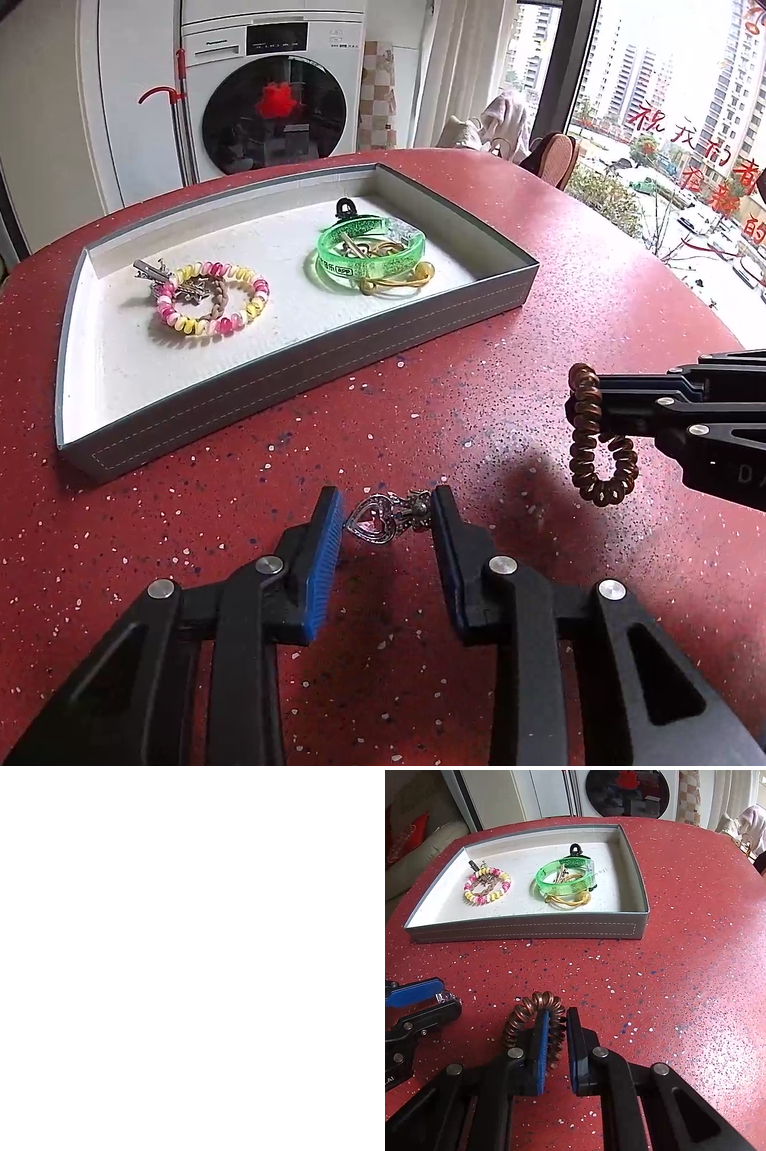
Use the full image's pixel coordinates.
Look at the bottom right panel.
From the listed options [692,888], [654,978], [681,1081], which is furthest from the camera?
[692,888]

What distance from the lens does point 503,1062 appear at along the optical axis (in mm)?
66

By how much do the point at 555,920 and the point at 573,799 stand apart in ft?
3.29

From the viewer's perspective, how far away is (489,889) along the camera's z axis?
24.4 cm

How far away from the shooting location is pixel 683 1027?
0.14m

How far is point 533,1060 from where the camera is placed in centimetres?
6.9

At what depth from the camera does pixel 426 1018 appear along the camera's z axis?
0.357ft

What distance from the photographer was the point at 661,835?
311 mm

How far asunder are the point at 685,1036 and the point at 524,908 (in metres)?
0.21

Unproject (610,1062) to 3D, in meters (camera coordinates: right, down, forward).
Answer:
(0.014, 0.039, 0.070)

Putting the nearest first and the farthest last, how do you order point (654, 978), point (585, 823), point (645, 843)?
point (654, 978) → point (645, 843) → point (585, 823)

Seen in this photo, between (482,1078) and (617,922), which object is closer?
(482,1078)

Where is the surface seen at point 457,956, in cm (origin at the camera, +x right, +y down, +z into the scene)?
(-13.5, -0.6, 20.1)

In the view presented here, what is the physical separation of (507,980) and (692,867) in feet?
1.01

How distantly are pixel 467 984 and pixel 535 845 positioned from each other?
261 millimetres

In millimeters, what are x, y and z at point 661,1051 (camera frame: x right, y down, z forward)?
(69, 70, 135)

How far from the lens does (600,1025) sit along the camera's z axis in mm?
151

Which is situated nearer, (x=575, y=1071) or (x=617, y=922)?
(x=575, y=1071)

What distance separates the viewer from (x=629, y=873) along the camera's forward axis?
22.4 centimetres

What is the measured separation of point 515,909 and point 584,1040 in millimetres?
182

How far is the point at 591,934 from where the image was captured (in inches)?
7.40

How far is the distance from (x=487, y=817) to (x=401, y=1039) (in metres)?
1.15
